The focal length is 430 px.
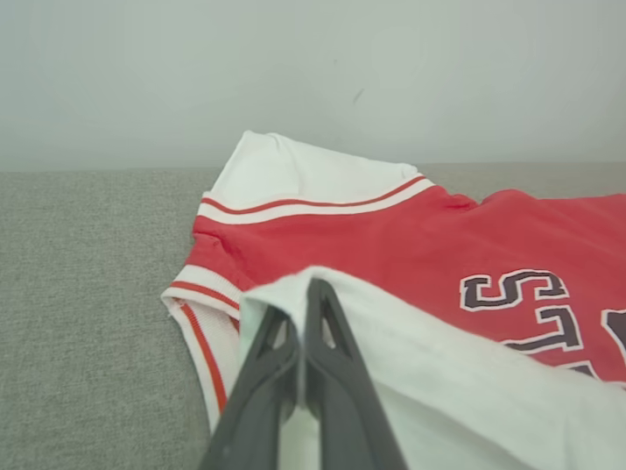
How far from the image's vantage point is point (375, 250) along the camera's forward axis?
0.245 metres

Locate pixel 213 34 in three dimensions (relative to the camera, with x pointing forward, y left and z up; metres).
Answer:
(0.389, 0.089, 0.176)

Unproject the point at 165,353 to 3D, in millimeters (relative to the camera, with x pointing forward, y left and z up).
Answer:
(171, 63, -50)

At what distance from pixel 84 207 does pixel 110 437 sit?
0.150 meters

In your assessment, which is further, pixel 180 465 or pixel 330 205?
pixel 330 205

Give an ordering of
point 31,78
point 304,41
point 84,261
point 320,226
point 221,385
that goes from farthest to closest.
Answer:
point 304,41, point 31,78, point 320,226, point 84,261, point 221,385

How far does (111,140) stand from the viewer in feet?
1.353

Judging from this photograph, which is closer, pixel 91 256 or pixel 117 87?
pixel 91 256

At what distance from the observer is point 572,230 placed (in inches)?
12.05

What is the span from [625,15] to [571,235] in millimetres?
383

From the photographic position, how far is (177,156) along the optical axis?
1.454ft

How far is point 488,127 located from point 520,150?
7.5 centimetres

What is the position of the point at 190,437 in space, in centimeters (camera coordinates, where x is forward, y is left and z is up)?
(14.6, 4.5, -7.4)

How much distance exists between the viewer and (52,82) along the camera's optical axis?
36.7 centimetres

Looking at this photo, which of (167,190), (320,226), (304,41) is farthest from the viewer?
(304,41)

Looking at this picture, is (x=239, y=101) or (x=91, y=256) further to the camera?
(x=239, y=101)

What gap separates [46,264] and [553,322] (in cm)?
26.3

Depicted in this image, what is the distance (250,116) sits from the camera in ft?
1.459

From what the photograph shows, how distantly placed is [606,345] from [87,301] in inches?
10.29

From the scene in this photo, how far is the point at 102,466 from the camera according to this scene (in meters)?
0.132

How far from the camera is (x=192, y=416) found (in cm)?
15.2

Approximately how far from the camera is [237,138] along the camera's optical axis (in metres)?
0.454

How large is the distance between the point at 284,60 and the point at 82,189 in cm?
24.2
